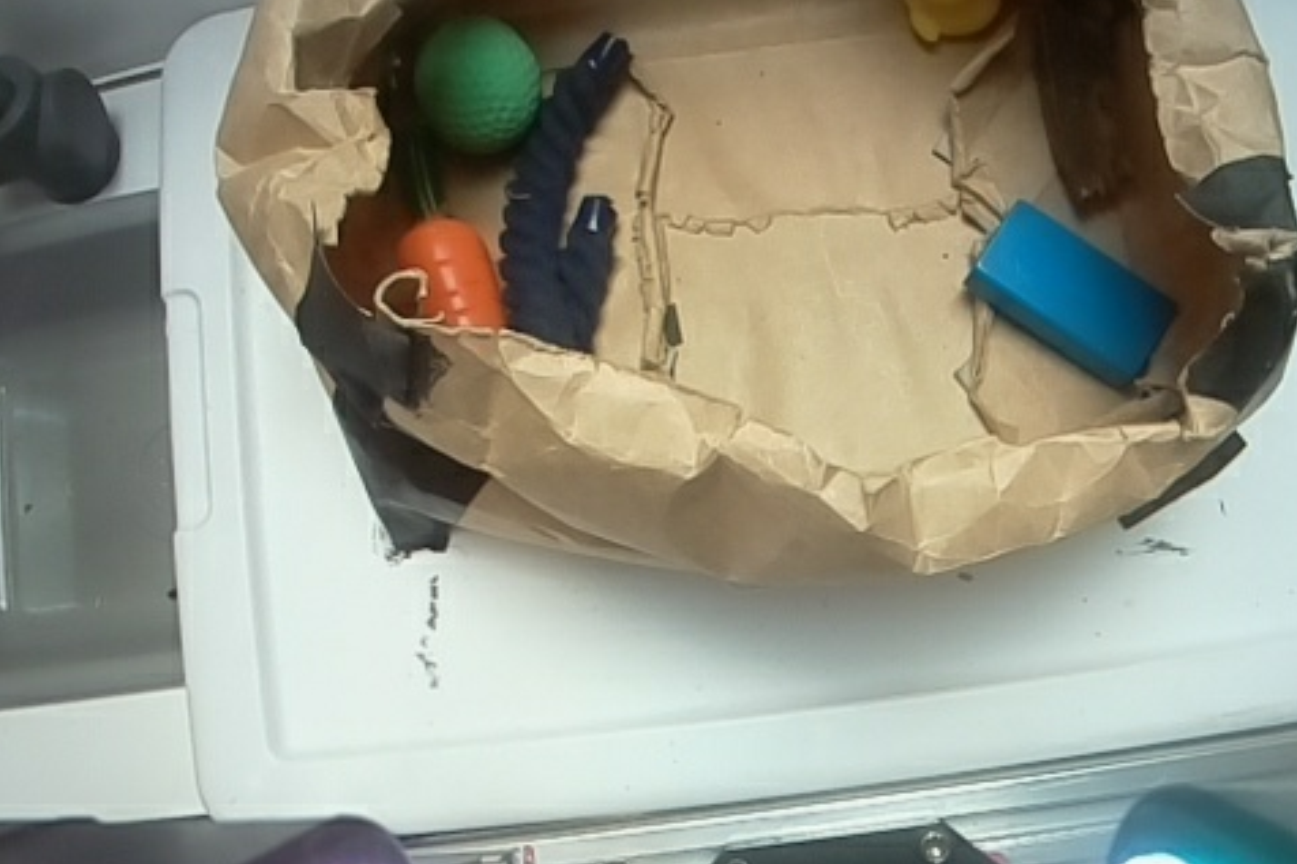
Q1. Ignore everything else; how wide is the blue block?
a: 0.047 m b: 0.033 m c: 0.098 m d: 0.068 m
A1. b: 0.033 m

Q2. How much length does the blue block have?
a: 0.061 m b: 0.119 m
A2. a: 0.061 m

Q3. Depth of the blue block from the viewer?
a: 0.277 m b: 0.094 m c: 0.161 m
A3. a: 0.277 m

